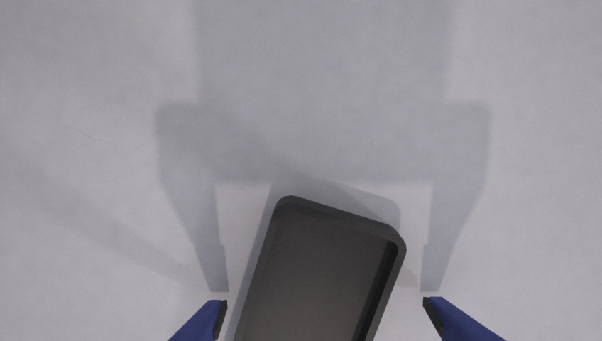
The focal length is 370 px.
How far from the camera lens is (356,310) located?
15.8 centimetres

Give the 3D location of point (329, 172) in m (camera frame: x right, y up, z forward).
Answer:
(0.011, -0.001, 0.151)

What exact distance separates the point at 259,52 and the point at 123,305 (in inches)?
4.82

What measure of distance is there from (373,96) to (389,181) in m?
0.035

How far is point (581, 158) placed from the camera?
14.9cm

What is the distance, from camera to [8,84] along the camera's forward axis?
5.72 inches

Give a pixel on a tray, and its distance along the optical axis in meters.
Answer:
(320, 275), 0.155 meters

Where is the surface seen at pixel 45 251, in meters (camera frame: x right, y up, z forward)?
(-0.108, -0.034, 0.157)

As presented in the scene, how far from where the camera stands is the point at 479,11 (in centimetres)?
14.0

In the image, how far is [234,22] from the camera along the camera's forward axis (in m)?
0.141

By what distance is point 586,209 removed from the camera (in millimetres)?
153

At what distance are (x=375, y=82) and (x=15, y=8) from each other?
0.140m

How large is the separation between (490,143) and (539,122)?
0.021 meters

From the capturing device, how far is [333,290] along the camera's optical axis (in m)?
0.156

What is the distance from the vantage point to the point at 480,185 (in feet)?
0.497
